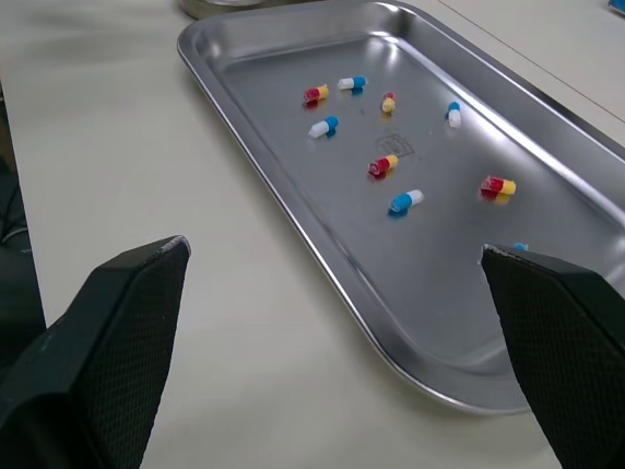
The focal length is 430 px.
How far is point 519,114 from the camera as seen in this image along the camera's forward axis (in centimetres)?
29.2

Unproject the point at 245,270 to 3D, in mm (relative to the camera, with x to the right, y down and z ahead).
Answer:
(-32, 17, 200)

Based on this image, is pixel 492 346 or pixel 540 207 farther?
pixel 540 207

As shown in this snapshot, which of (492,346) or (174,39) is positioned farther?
(174,39)

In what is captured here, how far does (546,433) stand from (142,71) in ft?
1.016

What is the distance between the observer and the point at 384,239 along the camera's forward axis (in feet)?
0.735

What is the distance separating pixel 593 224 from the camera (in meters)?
0.253

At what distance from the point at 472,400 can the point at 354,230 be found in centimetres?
10.3

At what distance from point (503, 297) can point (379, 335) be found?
0.241 feet

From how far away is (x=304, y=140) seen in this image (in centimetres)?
26.7

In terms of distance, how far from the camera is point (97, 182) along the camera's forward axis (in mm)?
225

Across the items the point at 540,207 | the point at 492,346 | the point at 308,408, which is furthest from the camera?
the point at 540,207

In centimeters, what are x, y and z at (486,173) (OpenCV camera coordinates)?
(11.2, -3.9, 27.1)

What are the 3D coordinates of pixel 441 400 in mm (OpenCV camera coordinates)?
(46, 59, 150)

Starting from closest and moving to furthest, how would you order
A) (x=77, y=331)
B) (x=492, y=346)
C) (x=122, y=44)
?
(x=77, y=331)
(x=492, y=346)
(x=122, y=44)

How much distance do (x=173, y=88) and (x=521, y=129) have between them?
0.796 ft

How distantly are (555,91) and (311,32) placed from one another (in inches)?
8.06

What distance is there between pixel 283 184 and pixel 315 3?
209 mm

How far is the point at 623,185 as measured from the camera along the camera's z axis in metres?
0.250

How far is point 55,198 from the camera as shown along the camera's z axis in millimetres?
215

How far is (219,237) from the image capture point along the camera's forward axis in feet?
0.691

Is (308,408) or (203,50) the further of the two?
(203,50)

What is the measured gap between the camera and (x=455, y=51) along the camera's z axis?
322 millimetres
